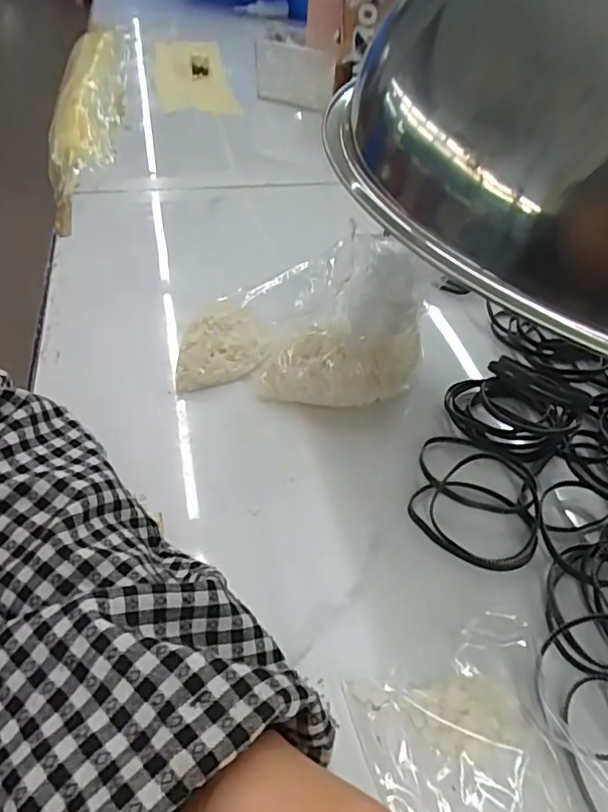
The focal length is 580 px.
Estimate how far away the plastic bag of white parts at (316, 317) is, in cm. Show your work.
Endpoints: (178, 353), (421, 351)
Real size ≈ 15.2 cm
Size in pixels = √((421 − 178)² + (353 − 351)²) = 243 px
Distance from the camera = focal length × real size / size in pixels = 580 × 15.2 / 243 = 36.3 cm
